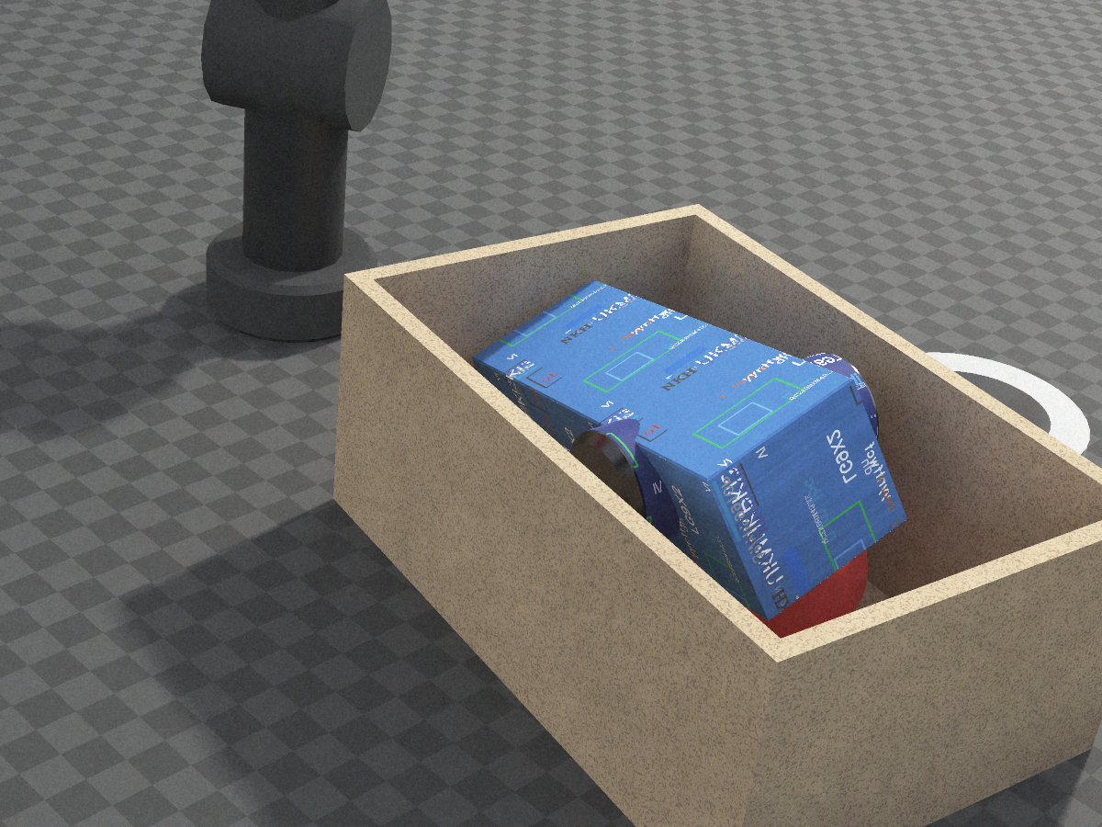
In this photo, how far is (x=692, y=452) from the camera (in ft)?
2.278

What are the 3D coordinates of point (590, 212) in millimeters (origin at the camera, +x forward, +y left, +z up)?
(1169, -26, 130)

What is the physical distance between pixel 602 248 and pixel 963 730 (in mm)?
299

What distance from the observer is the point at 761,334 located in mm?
870

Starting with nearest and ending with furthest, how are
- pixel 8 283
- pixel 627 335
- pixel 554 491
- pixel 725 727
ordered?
1. pixel 725 727
2. pixel 554 491
3. pixel 627 335
4. pixel 8 283

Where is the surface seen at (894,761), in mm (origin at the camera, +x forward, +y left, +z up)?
(672, -128, -129)

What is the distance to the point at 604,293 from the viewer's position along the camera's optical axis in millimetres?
852

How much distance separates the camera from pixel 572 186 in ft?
3.940

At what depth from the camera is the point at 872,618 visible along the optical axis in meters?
0.622

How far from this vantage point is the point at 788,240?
3.819 ft

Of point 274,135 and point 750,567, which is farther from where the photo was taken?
point 274,135

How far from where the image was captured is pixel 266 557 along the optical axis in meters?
0.817

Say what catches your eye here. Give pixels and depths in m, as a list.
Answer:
- box [713, 436]: 0.699 m

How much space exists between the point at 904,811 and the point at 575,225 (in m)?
0.544

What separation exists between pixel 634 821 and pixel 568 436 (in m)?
0.177

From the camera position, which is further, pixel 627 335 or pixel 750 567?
pixel 627 335

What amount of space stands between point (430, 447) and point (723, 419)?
0.134m

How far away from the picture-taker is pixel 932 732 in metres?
0.678
